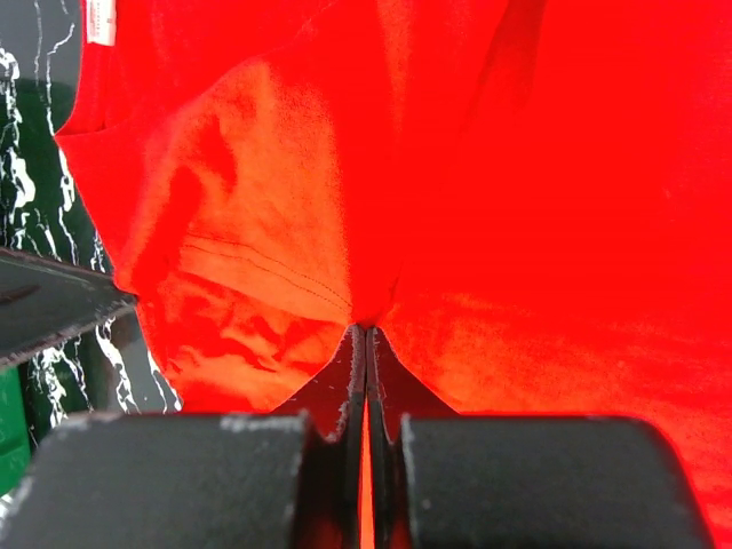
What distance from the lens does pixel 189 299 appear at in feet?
0.89

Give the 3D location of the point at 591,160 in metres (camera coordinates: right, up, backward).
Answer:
(0.081, 0.043, -0.163)

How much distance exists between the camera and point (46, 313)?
177 millimetres

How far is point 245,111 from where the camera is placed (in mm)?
155

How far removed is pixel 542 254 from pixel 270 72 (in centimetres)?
12.3

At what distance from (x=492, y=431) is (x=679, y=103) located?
0.16 metres

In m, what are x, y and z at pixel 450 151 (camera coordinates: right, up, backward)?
(0.032, 0.051, -0.178)

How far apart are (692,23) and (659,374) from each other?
12.2 centimetres

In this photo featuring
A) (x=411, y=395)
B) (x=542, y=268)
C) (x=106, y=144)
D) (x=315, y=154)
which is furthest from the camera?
(x=106, y=144)

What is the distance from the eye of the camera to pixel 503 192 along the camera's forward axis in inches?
7.03

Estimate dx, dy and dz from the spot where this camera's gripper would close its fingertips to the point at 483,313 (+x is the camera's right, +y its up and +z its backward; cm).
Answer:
(5.1, 0.4, -4.6)

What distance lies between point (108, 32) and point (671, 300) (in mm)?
294

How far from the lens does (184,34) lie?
0.733ft

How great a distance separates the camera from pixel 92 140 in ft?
0.86

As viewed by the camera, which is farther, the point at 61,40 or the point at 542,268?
the point at 61,40

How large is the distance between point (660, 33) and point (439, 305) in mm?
126

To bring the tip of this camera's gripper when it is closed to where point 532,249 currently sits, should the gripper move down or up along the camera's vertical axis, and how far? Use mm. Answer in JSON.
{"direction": "up", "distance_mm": 31}

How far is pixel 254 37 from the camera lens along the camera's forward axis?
8.08 inches

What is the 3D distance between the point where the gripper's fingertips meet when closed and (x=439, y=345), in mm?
68

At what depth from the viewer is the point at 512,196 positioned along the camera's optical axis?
0.582ft

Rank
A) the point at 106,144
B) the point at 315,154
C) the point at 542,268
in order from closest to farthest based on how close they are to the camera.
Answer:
the point at 315,154 → the point at 542,268 → the point at 106,144

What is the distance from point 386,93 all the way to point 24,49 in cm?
28.2

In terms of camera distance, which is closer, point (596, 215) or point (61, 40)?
point (596, 215)

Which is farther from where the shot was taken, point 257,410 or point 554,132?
point 257,410

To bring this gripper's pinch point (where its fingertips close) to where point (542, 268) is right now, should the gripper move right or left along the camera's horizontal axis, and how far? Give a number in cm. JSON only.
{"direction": "right", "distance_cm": 7.1}

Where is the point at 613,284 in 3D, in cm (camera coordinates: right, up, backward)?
(9.3, -0.2, -17.0)

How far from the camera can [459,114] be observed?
170mm
